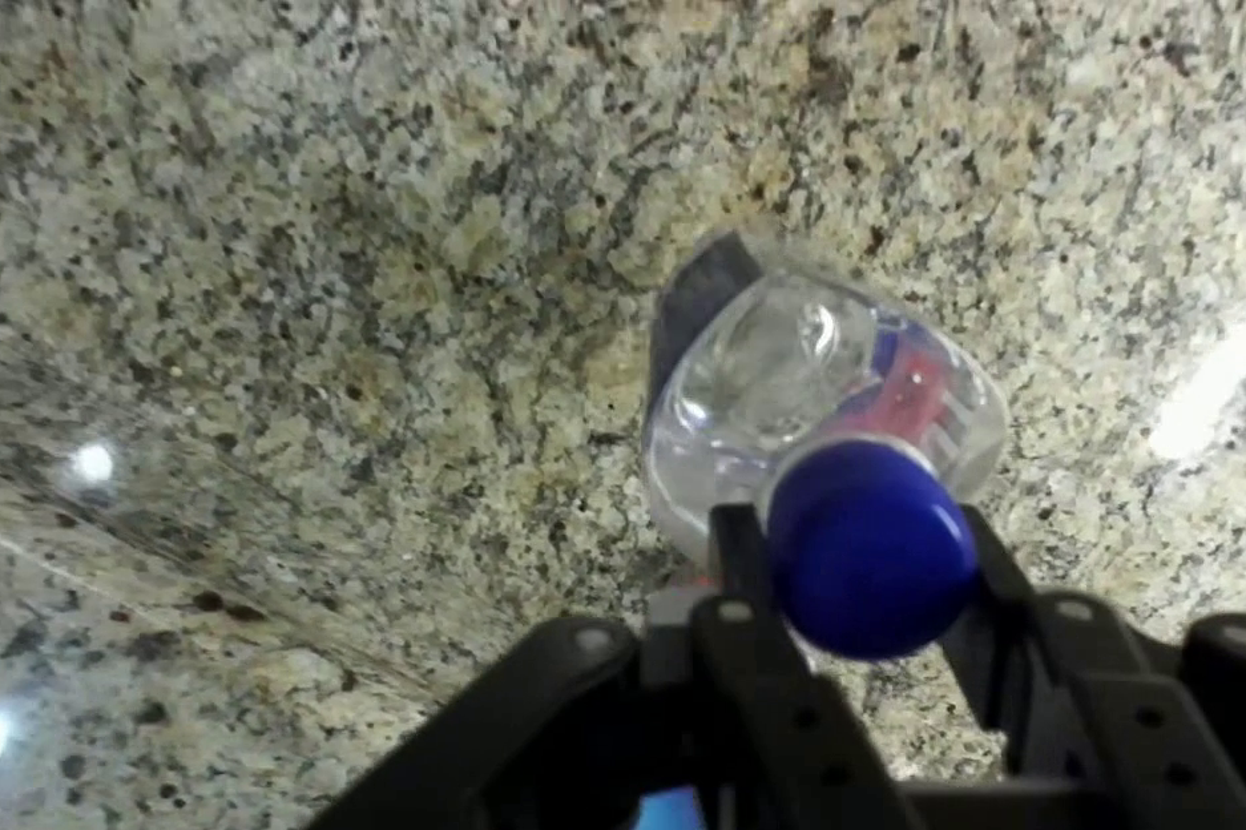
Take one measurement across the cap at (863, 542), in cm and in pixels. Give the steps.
Real size ~ 3.4 cm
Opposite edges: (822, 448), (911, 652)
Apparent size = sqrt((911 - 822)**2 + (652 - 448)**2) = 223 px
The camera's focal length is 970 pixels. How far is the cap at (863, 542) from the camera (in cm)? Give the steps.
Distance = focal length * real size / apparent size = 970 * 3.4 / 223 = 14.8 cm
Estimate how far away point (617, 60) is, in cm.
34.8
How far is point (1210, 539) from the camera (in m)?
0.405
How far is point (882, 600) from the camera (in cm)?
14.6
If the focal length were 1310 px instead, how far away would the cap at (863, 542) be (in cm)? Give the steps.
Distance = focal length * real size / apparent size = 1310 * 3.4 / 223 = 20.0 cm
